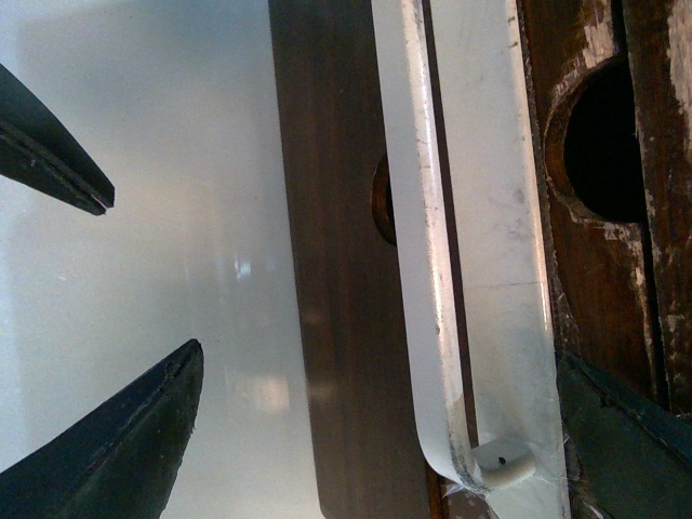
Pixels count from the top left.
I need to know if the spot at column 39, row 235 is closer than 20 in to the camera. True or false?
True.

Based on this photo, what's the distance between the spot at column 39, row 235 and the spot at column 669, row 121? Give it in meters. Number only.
0.247

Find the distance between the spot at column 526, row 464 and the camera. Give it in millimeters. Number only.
118

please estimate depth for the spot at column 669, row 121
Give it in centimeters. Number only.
9.0

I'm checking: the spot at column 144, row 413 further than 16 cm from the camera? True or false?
False.

